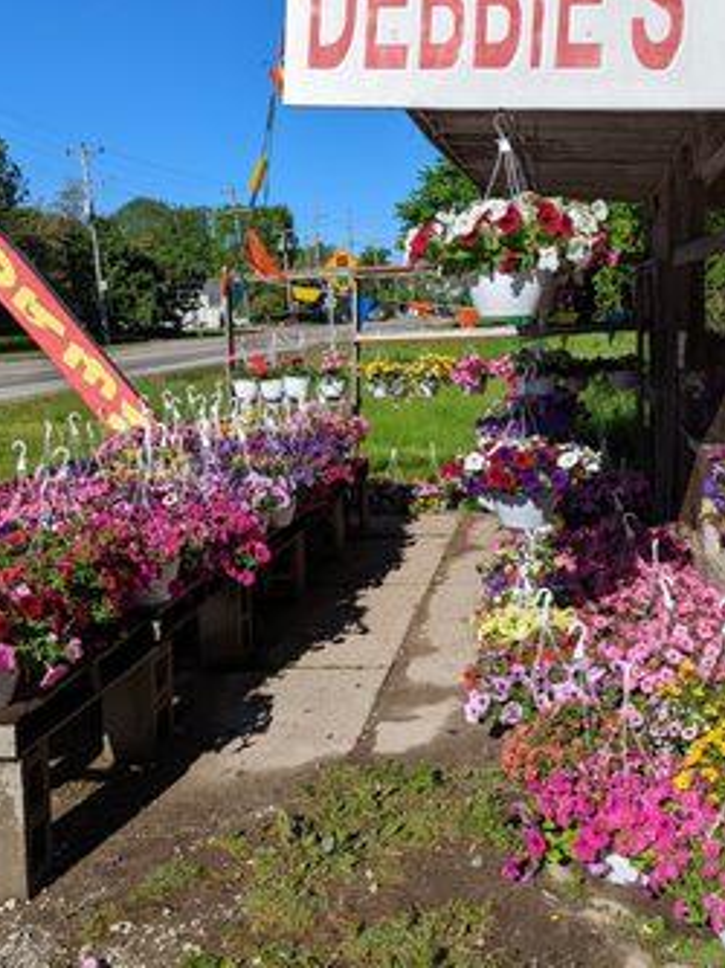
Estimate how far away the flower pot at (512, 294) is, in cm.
419.9
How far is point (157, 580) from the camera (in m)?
4.86
